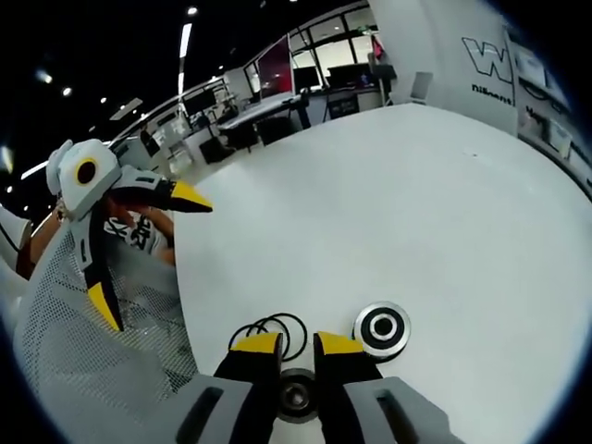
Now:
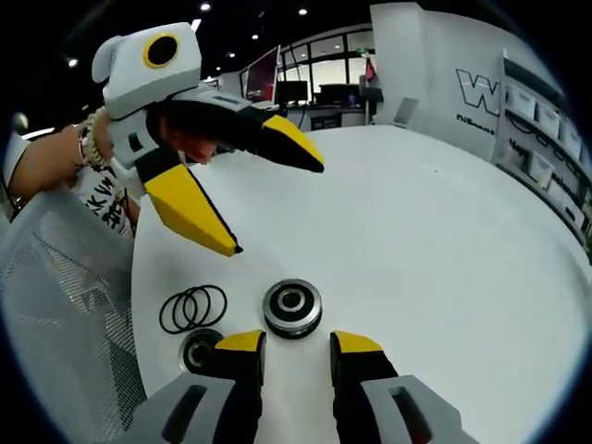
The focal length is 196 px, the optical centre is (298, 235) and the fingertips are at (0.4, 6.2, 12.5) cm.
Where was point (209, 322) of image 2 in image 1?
[290, 356]
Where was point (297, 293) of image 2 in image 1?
[389, 319]
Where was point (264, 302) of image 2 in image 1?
[353, 326]
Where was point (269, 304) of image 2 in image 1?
[360, 330]
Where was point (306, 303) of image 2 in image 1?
[398, 330]
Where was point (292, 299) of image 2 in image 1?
[385, 326]
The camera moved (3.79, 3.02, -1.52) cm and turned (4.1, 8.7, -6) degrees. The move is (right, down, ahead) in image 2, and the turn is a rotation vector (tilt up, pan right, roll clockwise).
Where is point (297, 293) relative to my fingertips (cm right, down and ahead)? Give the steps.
Match in image 1: (389, 319)
Lens distortion: too large to triangulate
Depth by eye ≈ 13.6 cm
Right of the camera = (x − centre x) × depth / focal length = (297 − 298) × 13.6 / 196 = -0.1 cm
Down from the camera = (y − centre y) × depth / focal length = (293 − 235) × 13.6 / 196 = 4.0 cm
Offset = (right, down, depth) − fingertips = (-0.1, 4.0, 13.6) − (0.4, 6.2, 12.5) = (-0.5, -2.2, 1.1) cm
Between the fingers? no
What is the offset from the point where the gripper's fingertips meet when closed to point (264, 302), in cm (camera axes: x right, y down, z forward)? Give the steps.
Match in image 1: (353, 326)
Lens distortion: too large to triangulate
Depth by eye ≈ 13.5 cm
Right of the camera ≈ -2.5 cm
Down from the camera ≈ 4.8 cm
Offset = (right, down, depth) − fingertips = (-2.5, 4.8, 13.5) − (0.4, 6.2, 12.5) = (-2.9, -1.4, 1.0) cm
Between the fingers? maybe
